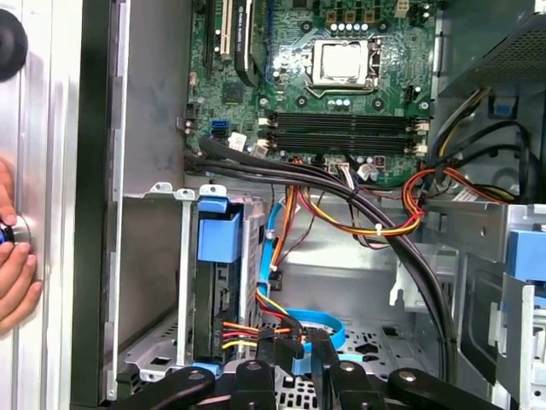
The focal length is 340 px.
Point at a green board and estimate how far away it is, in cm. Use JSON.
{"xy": [220, 96], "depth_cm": 35.1}
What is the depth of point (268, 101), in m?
0.345
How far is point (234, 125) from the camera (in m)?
0.349
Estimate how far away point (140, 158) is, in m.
0.278
